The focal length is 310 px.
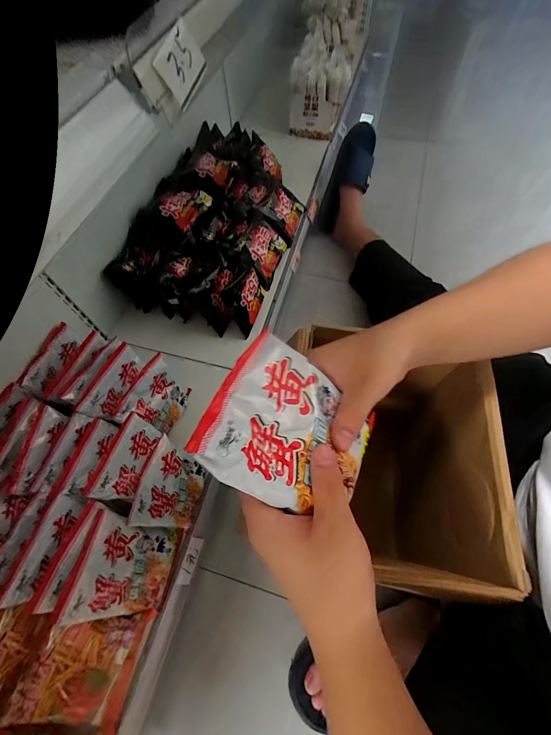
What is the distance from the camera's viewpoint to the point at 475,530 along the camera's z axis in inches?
15.14

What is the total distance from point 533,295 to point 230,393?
12.54 inches

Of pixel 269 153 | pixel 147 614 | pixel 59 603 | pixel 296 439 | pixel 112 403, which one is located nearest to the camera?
pixel 296 439

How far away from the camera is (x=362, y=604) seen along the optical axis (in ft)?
0.638

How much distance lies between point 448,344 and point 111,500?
1.637 feet

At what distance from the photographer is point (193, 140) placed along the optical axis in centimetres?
81.1

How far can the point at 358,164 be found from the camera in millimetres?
853

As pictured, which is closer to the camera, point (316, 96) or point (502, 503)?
point (502, 503)

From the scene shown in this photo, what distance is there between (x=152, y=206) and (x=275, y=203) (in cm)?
28.6

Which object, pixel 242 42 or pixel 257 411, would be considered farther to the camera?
pixel 242 42

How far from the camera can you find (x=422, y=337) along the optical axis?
28.9 cm

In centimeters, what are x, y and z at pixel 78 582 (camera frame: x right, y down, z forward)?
(-25.6, 27.9, 40.6)

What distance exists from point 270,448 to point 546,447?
278 millimetres

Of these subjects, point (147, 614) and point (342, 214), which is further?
point (342, 214)

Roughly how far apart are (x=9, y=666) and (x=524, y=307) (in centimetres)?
73.1

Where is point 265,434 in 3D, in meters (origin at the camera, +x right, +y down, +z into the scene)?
(-0.008, 0.050, 0.237)

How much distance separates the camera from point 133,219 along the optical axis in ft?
2.139

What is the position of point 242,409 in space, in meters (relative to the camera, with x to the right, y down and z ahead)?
(-0.025, 0.032, 0.238)

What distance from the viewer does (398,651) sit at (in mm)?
426

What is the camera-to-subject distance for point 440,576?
29.2 centimetres

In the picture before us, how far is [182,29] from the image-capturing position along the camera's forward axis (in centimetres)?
26.7

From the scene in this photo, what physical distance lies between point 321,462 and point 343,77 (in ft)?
3.570

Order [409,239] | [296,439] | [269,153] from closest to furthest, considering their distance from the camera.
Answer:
[296,439] < [269,153] < [409,239]
